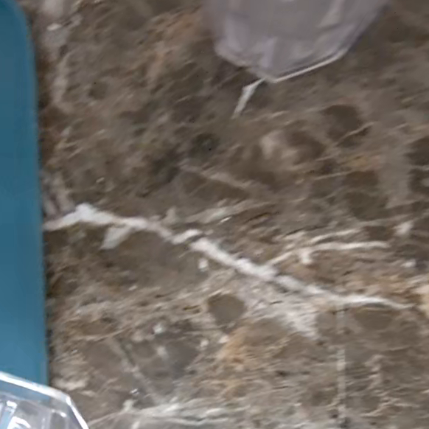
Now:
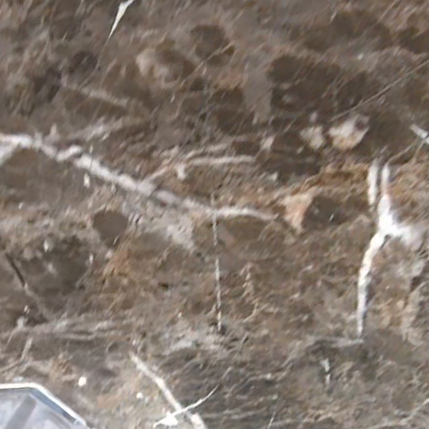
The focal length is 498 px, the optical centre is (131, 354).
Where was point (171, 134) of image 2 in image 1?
[296, 218]
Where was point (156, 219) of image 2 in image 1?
[276, 305]
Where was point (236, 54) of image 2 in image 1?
[372, 136]
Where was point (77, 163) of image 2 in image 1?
[194, 246]
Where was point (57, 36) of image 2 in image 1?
[178, 119]
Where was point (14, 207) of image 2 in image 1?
[126, 289]
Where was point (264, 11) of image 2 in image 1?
[406, 90]
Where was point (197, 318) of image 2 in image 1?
[316, 409]
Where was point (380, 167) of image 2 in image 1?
out of view
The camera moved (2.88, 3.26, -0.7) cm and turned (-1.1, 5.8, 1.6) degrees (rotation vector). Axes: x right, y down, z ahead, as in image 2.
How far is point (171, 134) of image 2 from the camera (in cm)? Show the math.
Same point in image 1: (296, 218)
Lens distortion: small, but non-square pixels can throw off triangulation
Depth by eye ≈ 22.2 cm
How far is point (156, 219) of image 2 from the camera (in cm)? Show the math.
Same point in image 1: (276, 305)
Lens distortion: small, but non-square pixels can throw off triangulation
Depth by eye ≈ 22.8 cm
